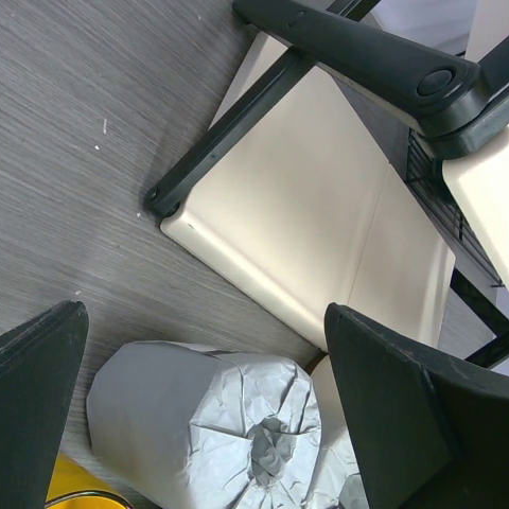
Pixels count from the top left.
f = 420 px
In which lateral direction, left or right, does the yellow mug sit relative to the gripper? left
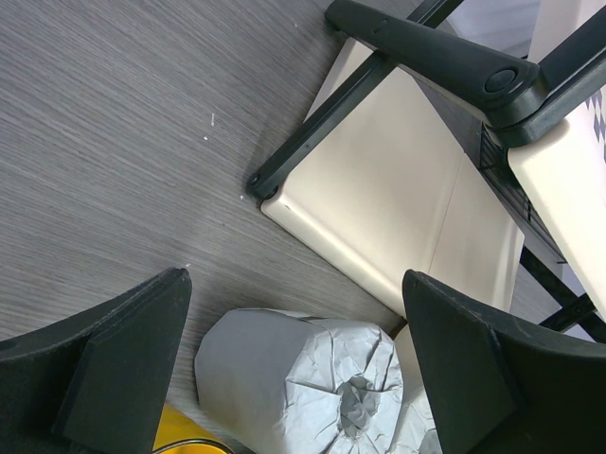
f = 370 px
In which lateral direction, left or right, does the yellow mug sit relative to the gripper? left
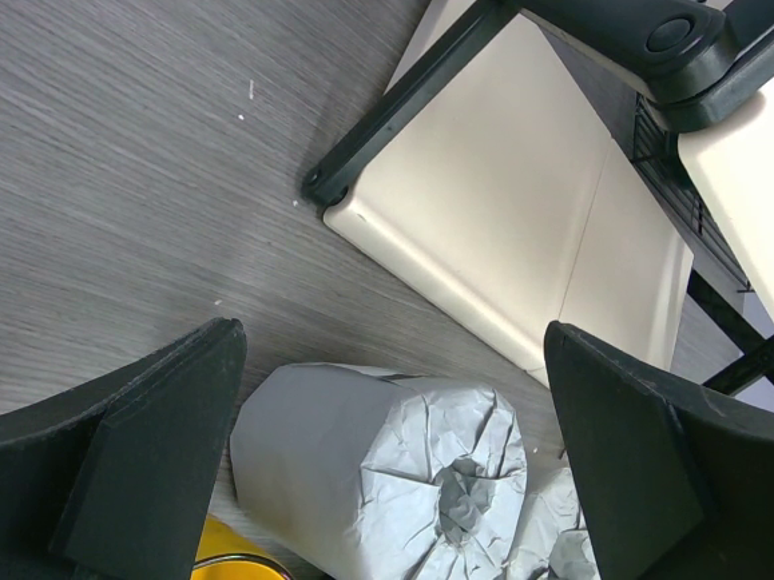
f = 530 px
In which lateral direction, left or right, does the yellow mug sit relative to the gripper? left
